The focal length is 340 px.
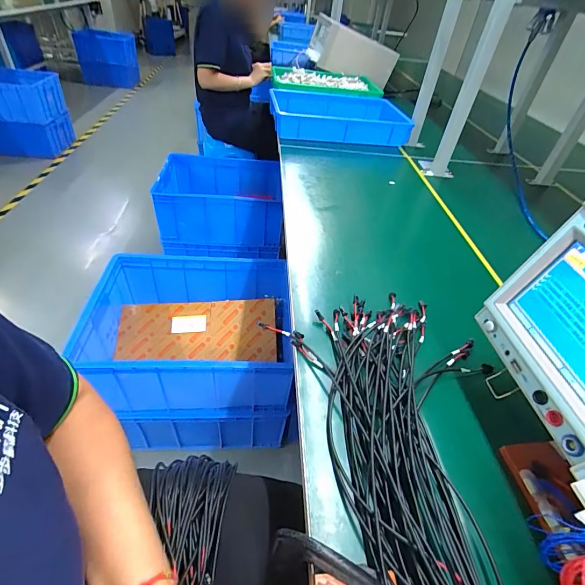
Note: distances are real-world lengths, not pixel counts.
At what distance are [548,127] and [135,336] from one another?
1561 millimetres

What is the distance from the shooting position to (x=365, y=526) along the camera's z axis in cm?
31.6

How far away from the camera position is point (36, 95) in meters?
2.186

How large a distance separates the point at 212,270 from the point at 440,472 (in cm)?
86.0

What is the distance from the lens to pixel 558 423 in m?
0.322

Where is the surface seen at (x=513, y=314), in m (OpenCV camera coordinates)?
(0.250, 0.025, 0.389)

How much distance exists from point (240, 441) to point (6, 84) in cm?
248.2

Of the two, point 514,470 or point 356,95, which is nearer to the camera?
point 514,470

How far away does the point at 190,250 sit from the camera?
4.884 feet

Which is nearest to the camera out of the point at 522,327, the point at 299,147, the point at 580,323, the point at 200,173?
the point at 580,323

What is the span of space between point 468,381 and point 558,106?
1.201 m

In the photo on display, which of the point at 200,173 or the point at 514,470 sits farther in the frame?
the point at 200,173

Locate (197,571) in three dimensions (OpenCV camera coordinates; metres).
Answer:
(-0.102, 0.300, 0.371)

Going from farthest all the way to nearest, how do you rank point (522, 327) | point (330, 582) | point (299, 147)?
point (299, 147) > point (522, 327) > point (330, 582)

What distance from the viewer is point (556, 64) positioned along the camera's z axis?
105.6cm

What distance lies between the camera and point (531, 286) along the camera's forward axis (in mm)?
373

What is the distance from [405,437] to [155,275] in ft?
2.981

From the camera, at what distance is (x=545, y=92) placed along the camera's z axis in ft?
3.697

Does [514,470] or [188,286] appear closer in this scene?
[514,470]

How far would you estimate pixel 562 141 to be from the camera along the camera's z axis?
3.223 feet

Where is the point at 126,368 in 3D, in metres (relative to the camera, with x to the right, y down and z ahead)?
(-0.365, 0.167, 0.755)

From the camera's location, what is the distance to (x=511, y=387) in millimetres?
446

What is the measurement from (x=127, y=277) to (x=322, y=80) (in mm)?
1148
